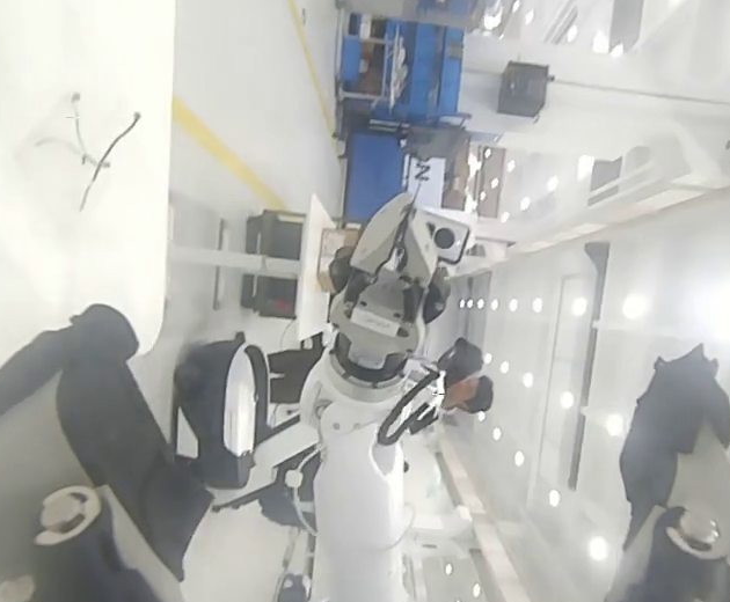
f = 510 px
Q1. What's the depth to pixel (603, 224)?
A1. It's about 672.1 cm away.

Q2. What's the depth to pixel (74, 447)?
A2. It's about 8.6 cm away.

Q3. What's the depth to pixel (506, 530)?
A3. It's about 674.5 cm away.

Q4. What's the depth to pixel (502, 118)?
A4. It's about 640.2 cm away.

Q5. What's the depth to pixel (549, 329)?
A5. It's about 759.5 cm away.

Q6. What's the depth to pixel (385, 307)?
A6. It's about 35.9 cm away.

